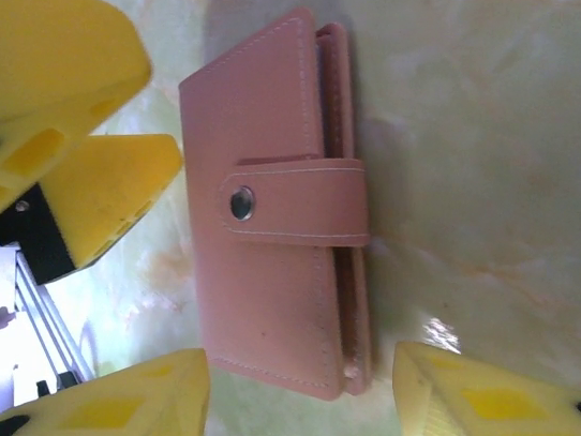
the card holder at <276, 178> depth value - 11cm
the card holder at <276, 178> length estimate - 10cm
